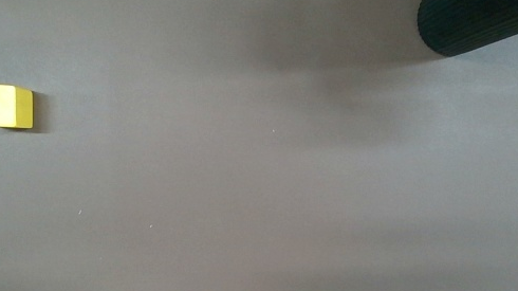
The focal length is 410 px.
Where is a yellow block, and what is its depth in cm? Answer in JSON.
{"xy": [2, 104], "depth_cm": 48.5}
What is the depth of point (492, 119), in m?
0.526
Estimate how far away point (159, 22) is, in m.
0.517
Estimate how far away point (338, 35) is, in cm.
51.5
